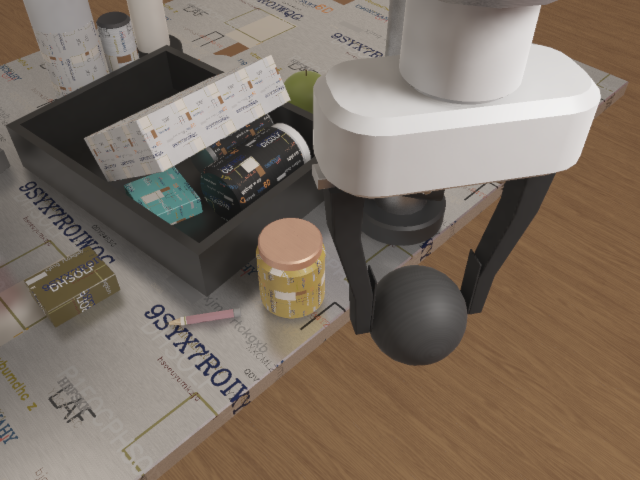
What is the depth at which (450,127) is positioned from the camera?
0.235 metres

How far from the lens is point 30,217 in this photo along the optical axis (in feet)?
2.837

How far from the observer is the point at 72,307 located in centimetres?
73.4

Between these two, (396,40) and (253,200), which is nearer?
(396,40)

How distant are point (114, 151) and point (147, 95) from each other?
0.312 m

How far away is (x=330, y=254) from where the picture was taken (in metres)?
0.817

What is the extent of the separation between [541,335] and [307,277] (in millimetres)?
1071

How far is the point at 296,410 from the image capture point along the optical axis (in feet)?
4.680

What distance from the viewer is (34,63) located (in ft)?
3.784

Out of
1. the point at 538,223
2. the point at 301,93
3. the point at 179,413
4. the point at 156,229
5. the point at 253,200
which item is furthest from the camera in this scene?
the point at 538,223

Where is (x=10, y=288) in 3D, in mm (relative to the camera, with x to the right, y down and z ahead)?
(-385, 60, 775)

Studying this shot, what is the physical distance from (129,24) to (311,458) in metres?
0.933

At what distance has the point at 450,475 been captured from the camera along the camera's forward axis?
132.1cm

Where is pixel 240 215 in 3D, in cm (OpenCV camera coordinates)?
(-9.7, -3.0, 75.9)

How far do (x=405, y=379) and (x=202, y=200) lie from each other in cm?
80.4

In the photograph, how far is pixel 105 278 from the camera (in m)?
0.747

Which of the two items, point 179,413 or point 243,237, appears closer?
point 179,413
